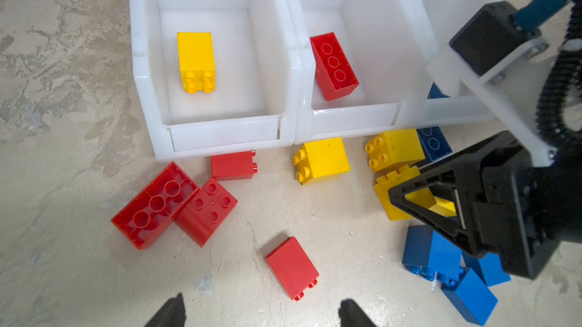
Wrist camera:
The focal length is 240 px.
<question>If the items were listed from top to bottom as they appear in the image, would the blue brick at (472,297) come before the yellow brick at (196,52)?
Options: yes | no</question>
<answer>no</answer>
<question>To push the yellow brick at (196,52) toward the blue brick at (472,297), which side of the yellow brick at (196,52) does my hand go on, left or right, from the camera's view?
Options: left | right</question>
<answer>left</answer>
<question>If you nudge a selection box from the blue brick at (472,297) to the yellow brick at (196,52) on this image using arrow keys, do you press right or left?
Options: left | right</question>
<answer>left</answer>
